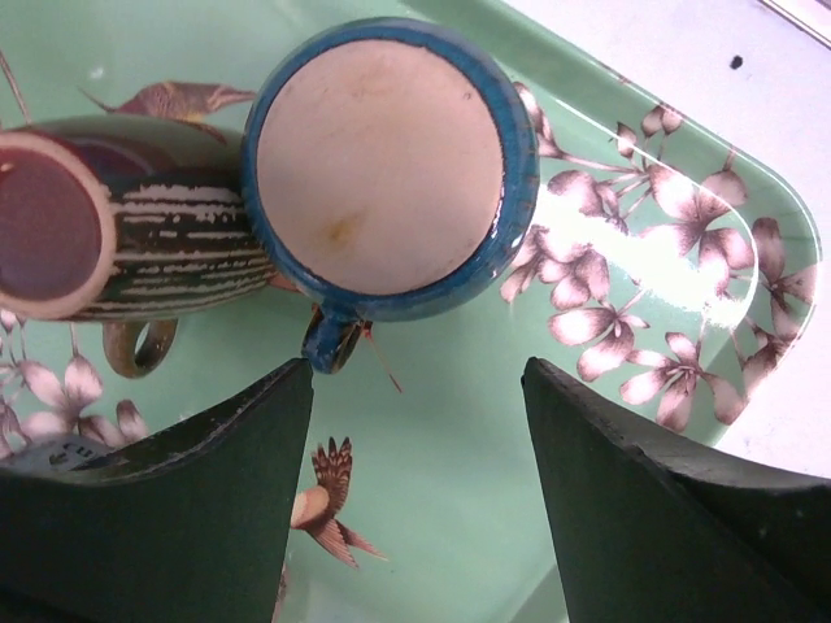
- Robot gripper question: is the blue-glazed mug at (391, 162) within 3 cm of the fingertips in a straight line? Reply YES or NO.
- NO.
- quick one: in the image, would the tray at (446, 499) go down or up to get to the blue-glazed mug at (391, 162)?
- Up.
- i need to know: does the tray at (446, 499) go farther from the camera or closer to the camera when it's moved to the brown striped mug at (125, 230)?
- Closer.
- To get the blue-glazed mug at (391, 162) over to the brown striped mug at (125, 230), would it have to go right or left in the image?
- Left.
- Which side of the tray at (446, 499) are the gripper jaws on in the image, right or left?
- Left.
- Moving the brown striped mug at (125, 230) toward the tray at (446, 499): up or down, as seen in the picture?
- Down.
